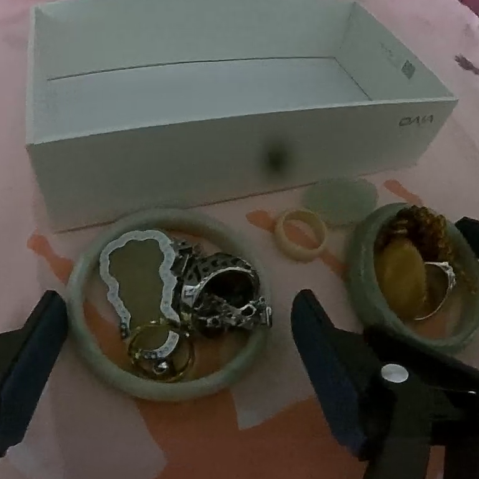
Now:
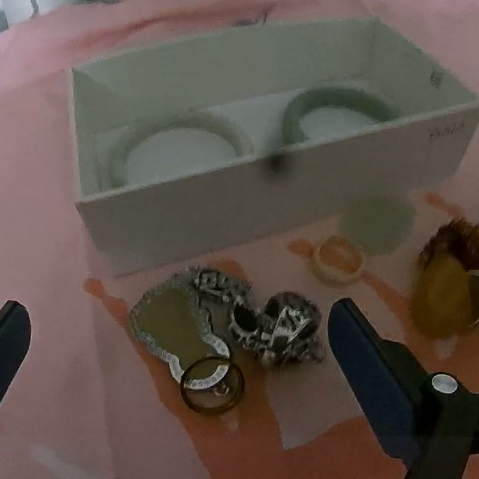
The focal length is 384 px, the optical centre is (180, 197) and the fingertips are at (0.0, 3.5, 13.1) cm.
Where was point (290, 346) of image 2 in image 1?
[246, 320]
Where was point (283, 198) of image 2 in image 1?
[244, 164]
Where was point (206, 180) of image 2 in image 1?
[166, 134]
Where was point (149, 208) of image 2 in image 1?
[108, 156]
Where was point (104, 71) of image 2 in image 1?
[68, 13]
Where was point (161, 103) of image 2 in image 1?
[124, 53]
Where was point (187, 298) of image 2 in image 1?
[138, 260]
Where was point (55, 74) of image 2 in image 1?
[16, 16]
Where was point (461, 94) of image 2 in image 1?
[435, 88]
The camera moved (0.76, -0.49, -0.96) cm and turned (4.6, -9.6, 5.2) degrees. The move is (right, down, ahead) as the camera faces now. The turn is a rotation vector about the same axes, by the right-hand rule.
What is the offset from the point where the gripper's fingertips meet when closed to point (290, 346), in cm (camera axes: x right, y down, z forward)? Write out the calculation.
Match in image 1: (246, 320)
Lens distortion: too large to triangulate
Depth ≈ 11.4 cm
Right of the camera ≈ 3.6 cm
Down from the camera ≈ 4.8 cm
From the fingertips = (right, down, depth) - fingertips = (3.6, 4.8, 11.4) - (0.0, 3.5, 13.1) = (3.6, 1.3, -1.7) cm
Between the fingers? maybe
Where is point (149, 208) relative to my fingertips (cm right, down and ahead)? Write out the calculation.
Match in image 1: (108, 156)
Lens distortion: small
Without the rotation = (108, 156) rotated by (-4.6, 9.6, -5.2) degrees = (171, 191)
Disparity in x = 171 - 149 = 22 px
Pixels from centre = 171 - 180 = -9 px
Depth = (focal length × move right - pixels from centre × move ahead) / disparity = (384 × 0.76 - (-9) × (-0.96)) / 22 = (291.84 - 8.64) / 22 = 283.2 / 22 = 12.9 cm
Right of the camera = (x - centre x) × depth / focal length = (149 - 180) × 12.9 / 384 = -1.0 cm
Down from the camera = (y - centre y) × depth / focal length = (208 - 197) × 12.9 / 384 = 0.4 cm
From the fingertips = (right, down, depth) - fingertips = (-1.0, 0.4, 12.9) - (0.0, 3.5, 13.1) = (-1.0, -3.1, -0.2) cm
Between the fingers? no
